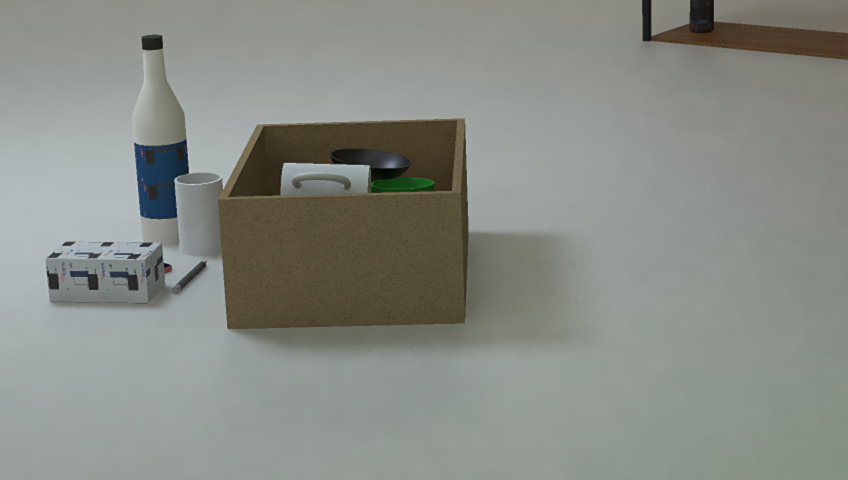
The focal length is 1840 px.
Estimate, in the real 3D scene, the distance from the bowl at 377,160 to the mug at 199,213.
Answer:
About 0.9ft
Estimate how far the pen at 188,277 lies from the bottle at 158,147 in the physical scene.
Answer:
About 0.8ft
For this image, determine the depth of the mug at 199,213.
Answer:
About 8.6ft
Is the spot at pixel 254,203 or is the bottle at 158,147 the farther one from the camera?
Answer:
The bottle at 158,147
